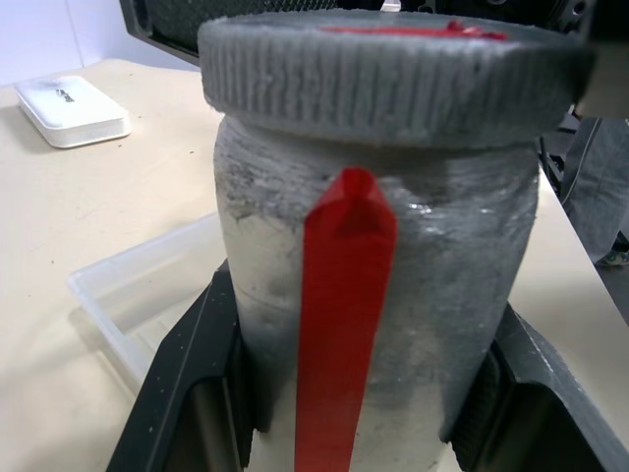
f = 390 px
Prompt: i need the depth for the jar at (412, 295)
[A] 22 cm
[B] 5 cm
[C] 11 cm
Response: B

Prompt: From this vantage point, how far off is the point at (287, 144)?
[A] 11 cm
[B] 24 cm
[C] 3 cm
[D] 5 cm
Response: D

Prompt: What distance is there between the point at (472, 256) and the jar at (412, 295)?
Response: 1 cm.

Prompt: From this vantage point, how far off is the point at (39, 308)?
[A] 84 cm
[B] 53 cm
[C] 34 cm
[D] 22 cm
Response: D

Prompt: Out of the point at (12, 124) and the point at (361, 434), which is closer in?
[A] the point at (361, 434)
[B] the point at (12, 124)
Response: A

